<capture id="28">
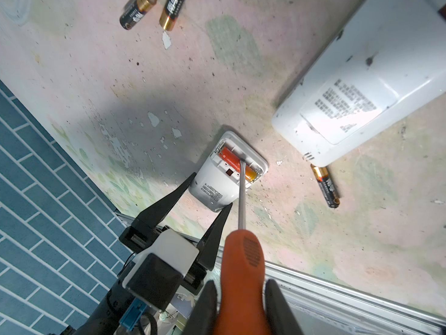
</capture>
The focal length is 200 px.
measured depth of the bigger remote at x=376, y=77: 96 mm
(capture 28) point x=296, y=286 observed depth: 322 mm
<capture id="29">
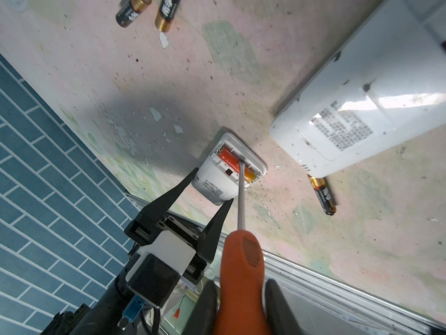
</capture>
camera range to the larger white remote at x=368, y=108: 94 mm
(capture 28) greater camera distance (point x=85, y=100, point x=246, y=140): Point x=85, y=100
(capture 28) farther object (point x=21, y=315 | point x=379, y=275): Point x=21, y=315
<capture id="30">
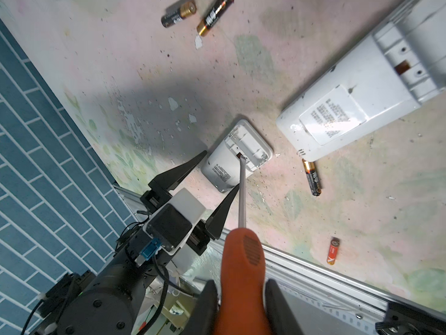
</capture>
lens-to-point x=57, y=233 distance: 676 mm
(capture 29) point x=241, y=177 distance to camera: 177 mm
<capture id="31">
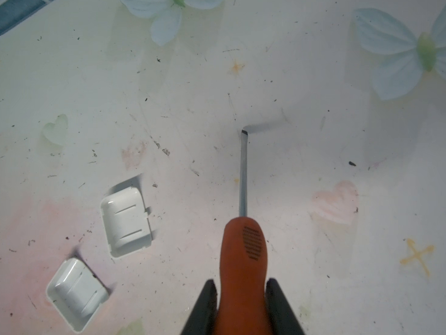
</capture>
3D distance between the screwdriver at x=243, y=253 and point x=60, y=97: 274 mm
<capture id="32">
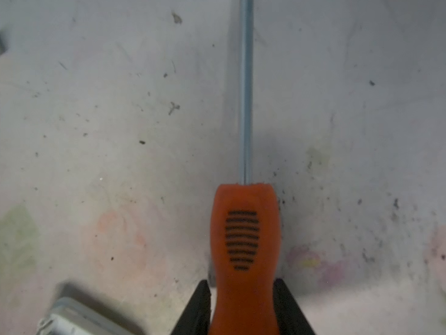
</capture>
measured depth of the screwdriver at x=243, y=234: 69 mm
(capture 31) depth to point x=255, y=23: 203 mm
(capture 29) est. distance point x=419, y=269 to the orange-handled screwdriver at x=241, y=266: 182 mm
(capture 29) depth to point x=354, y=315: 289 mm
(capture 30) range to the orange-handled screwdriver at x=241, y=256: 90 mm
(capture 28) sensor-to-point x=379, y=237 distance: 173 mm
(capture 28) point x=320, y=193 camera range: 182 mm
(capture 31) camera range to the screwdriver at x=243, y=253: 90 mm
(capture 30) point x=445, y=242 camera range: 167 mm
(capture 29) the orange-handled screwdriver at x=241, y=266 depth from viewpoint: 87 mm
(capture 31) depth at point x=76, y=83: 247 mm
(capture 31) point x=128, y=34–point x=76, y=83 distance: 79 mm
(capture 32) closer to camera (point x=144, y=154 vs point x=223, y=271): Point x=223, y=271
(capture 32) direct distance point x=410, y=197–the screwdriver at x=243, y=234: 72 mm
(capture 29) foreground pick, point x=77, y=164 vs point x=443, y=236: Point x=443, y=236
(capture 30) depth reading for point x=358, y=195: 196 mm
